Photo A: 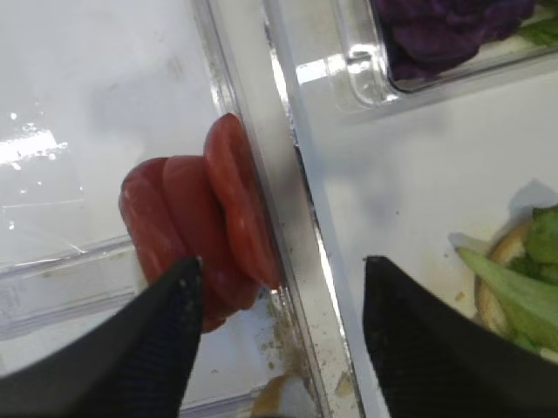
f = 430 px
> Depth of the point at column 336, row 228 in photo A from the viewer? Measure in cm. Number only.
22.5
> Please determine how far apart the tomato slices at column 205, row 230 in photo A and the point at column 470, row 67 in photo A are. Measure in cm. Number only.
15.2
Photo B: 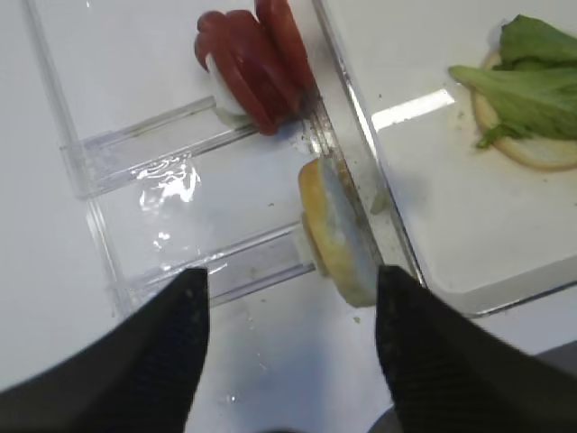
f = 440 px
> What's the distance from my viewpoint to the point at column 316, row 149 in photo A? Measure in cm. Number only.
22.1
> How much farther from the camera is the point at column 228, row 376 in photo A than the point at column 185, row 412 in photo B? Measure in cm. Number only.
14.0
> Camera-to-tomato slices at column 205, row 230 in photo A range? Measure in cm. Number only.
16.8
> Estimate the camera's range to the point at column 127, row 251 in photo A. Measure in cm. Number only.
23.1
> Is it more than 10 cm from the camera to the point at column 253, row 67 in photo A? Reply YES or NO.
YES
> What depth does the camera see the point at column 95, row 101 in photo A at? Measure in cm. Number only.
22.3
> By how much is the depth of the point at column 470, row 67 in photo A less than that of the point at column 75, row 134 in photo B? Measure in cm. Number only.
10.4
